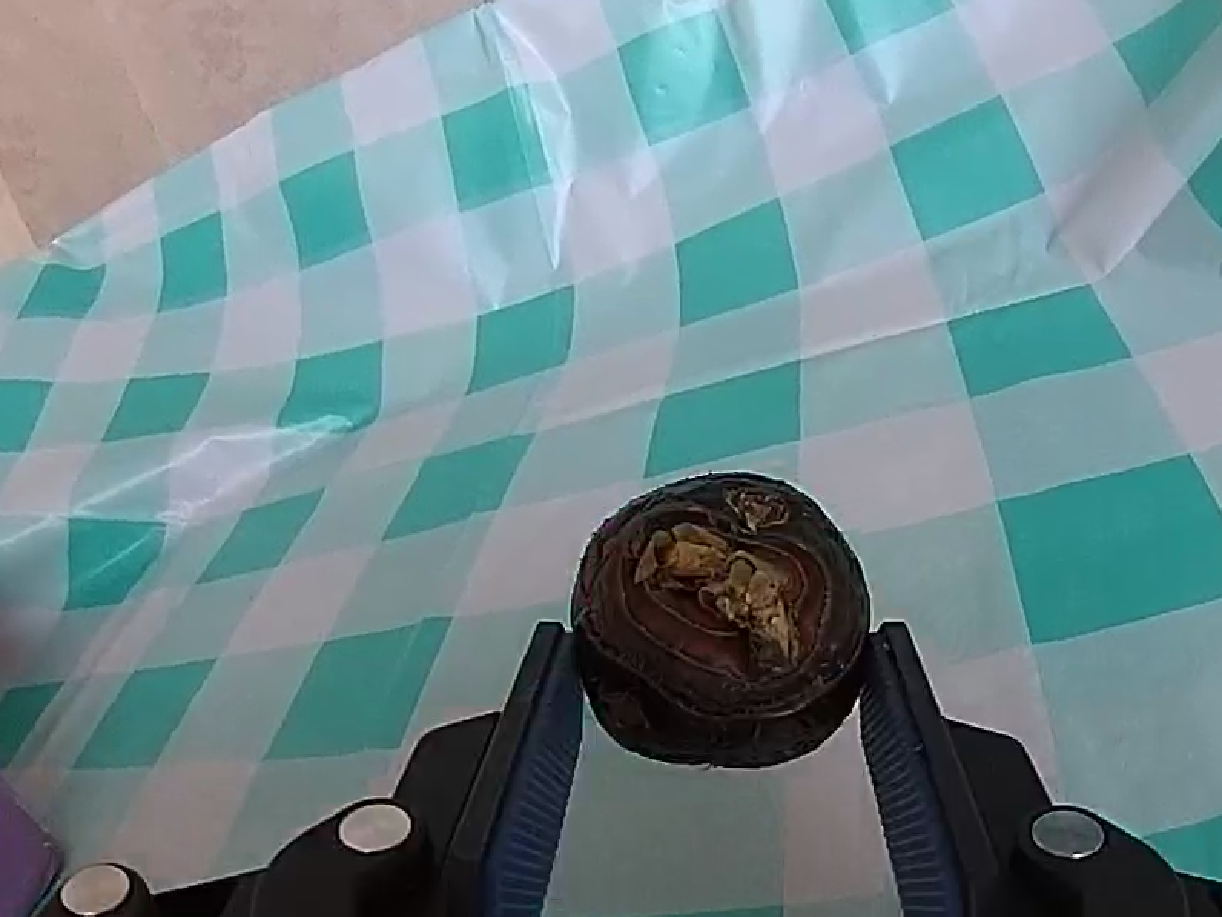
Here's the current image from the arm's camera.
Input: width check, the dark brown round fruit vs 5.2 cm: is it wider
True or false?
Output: False
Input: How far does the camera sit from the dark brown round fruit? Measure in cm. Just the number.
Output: 11.3
